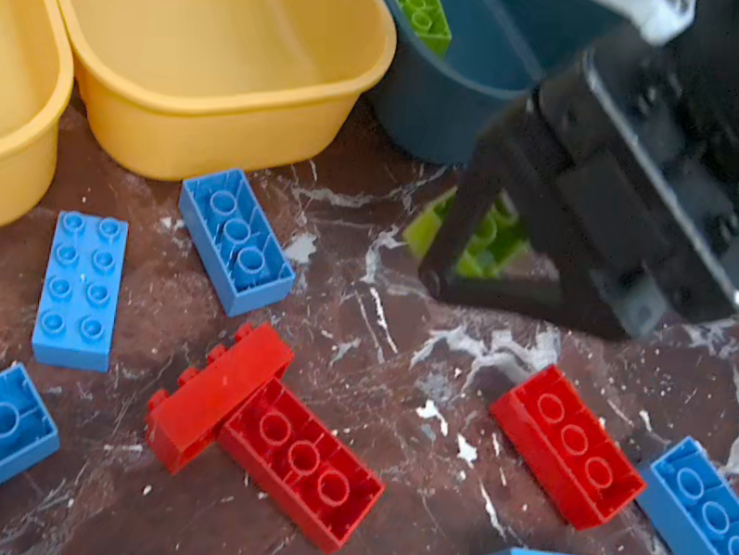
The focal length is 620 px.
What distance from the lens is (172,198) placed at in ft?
1.03

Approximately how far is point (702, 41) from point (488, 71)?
0.30 m

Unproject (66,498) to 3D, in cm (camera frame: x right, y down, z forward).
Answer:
(-12.1, 8.3, 22.6)

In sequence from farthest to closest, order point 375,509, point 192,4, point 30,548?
point 192,4 → point 375,509 → point 30,548

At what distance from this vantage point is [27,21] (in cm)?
29.7

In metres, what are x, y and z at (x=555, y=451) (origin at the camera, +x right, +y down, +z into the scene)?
(0.079, 0.073, 0.298)

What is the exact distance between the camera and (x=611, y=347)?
0.38 meters

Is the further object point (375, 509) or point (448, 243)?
point (375, 509)

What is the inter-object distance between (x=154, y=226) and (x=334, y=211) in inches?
3.94

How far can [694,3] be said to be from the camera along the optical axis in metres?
0.17

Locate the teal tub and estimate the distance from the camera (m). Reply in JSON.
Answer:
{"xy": [434, 107], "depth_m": 0.352}

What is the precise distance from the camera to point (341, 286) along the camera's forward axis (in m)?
0.33

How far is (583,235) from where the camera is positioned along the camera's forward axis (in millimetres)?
178

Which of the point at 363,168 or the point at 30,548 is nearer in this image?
the point at 30,548

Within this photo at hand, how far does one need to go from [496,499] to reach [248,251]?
157mm

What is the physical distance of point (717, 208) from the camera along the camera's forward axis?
165mm

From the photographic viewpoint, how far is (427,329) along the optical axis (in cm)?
33.6
